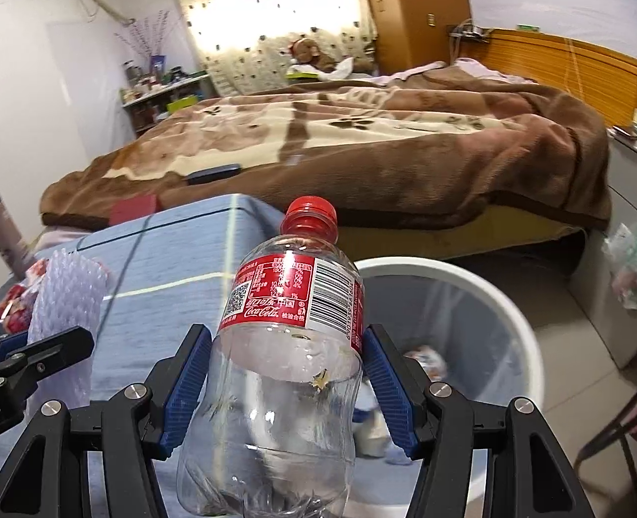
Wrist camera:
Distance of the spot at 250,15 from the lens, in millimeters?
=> 1889 mm or so.
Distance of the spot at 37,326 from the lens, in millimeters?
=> 115 mm or so.
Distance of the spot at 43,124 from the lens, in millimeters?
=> 1048 mm or so.
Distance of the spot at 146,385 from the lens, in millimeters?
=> 71 mm or so.
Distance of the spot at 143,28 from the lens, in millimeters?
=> 1741 mm or so.
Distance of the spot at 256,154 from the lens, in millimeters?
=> 784 mm or so.
